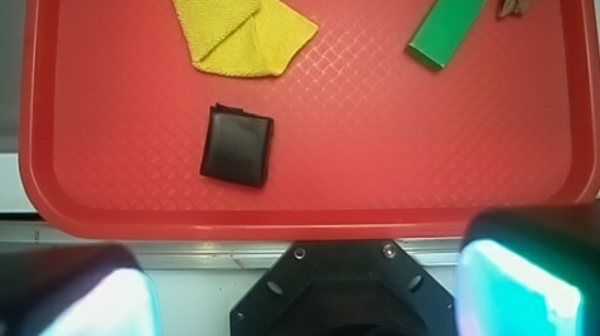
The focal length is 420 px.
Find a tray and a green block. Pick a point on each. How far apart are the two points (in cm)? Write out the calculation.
Tray: pixel (432, 180), depth ≈ 28.8 cm
Green block: pixel (446, 23), depth ≈ 28.7 cm
Gap in the image plane ≈ 11.0 cm
Depth gap = 28.8 - 28.7 = 0.1 cm
Straight-line distance = √(gap in the image plane² + depth gap²) = √(11.0² + 0.1²) = 11.0 cm
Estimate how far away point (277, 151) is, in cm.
28.8
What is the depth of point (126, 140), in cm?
28.8
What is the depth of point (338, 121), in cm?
29.0
